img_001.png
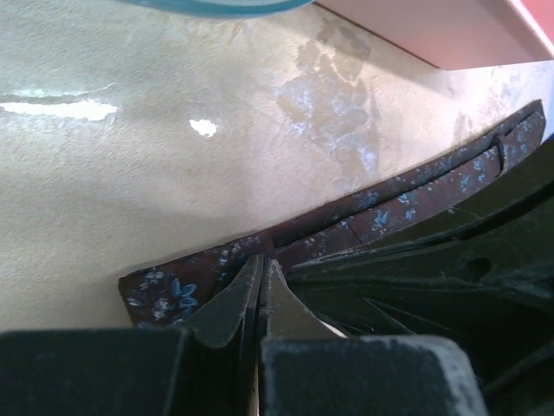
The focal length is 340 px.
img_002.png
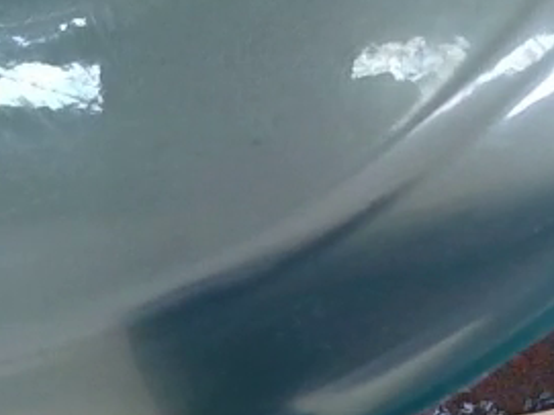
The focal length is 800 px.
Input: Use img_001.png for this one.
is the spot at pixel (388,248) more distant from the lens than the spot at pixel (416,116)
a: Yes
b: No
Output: b
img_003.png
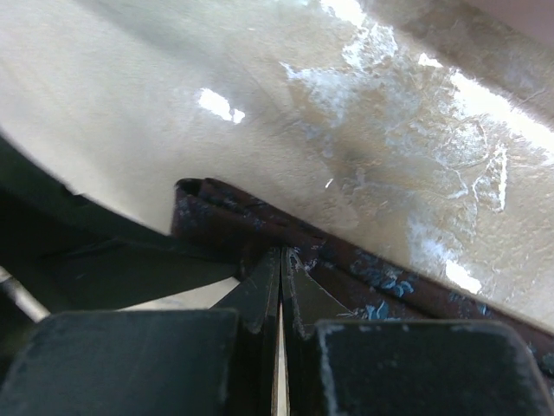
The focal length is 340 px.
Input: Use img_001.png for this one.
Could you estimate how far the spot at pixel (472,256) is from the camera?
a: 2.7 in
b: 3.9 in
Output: b
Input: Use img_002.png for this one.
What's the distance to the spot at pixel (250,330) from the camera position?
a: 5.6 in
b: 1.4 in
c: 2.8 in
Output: a
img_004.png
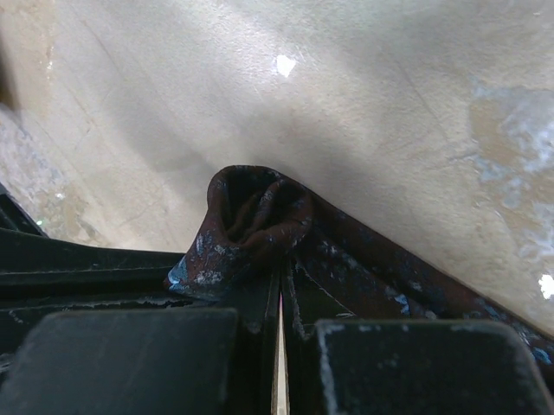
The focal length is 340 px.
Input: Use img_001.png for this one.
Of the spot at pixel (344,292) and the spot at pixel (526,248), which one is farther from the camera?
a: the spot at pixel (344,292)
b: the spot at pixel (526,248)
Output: a
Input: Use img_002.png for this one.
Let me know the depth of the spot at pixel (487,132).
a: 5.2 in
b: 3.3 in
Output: a
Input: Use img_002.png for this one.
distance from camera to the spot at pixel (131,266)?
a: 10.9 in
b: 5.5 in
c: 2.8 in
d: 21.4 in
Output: b
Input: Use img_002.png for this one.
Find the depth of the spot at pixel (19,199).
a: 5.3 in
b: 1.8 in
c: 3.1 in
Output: a
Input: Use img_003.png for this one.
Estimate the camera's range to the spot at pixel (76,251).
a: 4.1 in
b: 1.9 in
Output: a
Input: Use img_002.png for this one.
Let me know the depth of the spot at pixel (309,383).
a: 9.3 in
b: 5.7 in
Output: b
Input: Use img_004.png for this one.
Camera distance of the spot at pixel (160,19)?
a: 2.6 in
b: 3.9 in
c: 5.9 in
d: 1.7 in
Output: c
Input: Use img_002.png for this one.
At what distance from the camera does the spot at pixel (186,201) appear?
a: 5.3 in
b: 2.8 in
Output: a
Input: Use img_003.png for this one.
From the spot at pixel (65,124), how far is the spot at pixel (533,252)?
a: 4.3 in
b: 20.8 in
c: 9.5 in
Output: c
